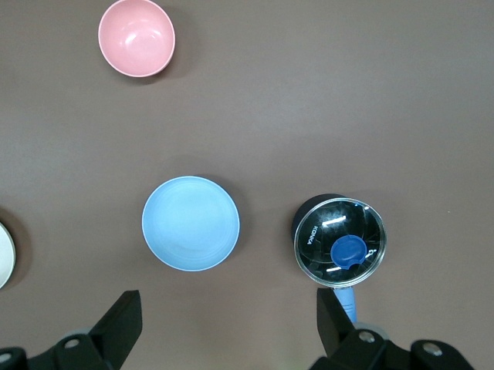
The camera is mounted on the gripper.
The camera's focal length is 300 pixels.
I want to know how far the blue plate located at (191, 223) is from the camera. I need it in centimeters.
Approximately 58.5 cm
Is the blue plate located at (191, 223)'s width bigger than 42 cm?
No
